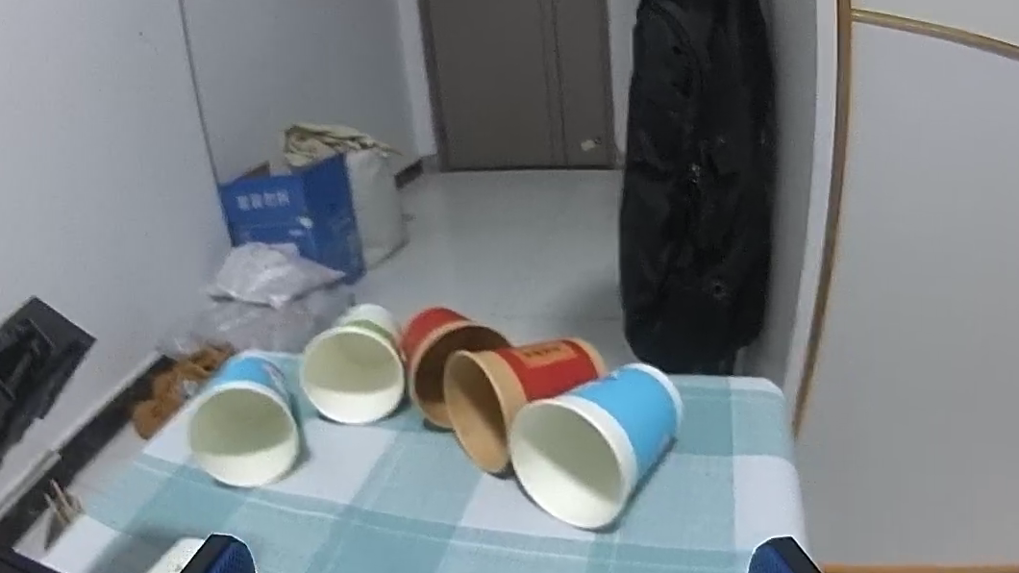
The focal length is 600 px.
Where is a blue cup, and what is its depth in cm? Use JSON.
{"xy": [588, 445], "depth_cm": 29.8}
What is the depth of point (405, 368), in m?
0.393
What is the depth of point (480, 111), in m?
2.574
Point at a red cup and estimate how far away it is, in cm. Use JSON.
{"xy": [439, 332], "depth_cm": 37.0}
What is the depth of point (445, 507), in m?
0.330
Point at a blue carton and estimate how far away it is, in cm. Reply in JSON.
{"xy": [306, 206], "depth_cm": 140.9}
